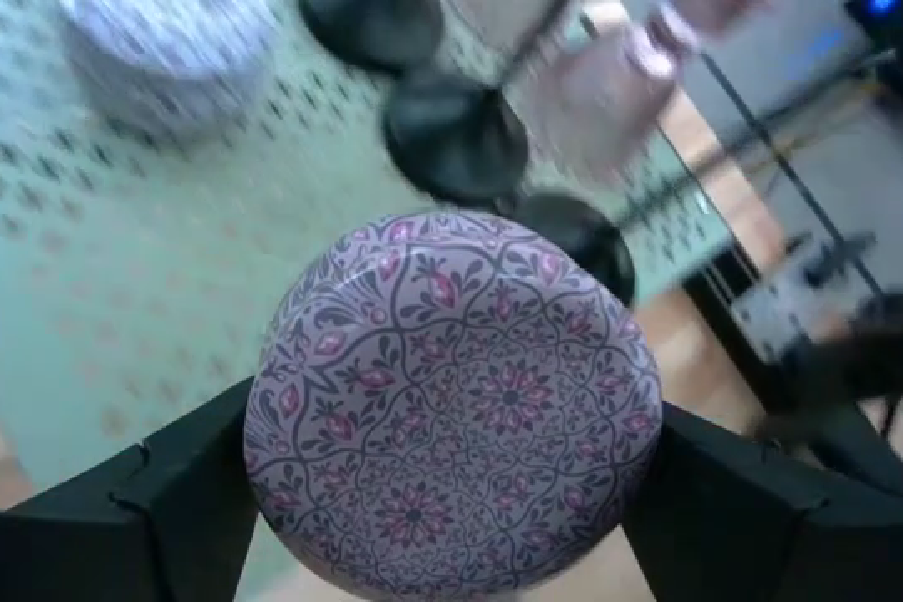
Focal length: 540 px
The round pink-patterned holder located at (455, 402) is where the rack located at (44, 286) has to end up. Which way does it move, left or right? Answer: right
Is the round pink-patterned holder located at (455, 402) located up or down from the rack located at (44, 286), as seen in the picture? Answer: down
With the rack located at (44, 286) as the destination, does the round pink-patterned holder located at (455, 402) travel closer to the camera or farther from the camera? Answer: farther
